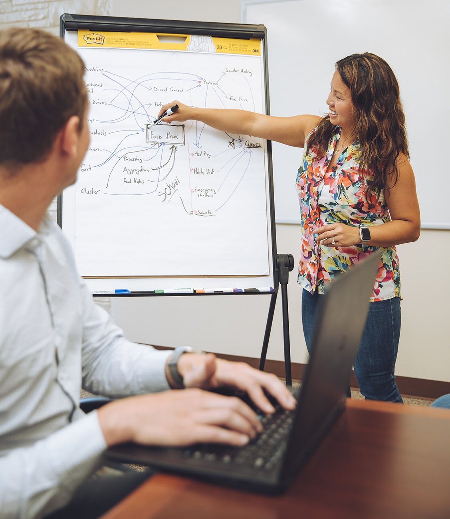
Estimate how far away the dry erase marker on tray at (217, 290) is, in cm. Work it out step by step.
Edge pixels: (204, 291), (233, 290)
True span ≈ 9.8 cm
Span in pixels = √((233 - 204)² + (291 - 290)²) = 29 px
Focal length ≈ 450 px
Distance = focal length · true span / span in pixels = 450 · 9.8 / 29 = 152.1 cm
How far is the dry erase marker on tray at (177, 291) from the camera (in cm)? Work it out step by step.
Edge pixels: (163, 290), (193, 290)
True span ≈ 10.3 cm
Span in pixels = 193 - 163 = 30 px
Distance = focal length · true span / span in pixels = 450 · 10.3 / 30 = 154.5 cm
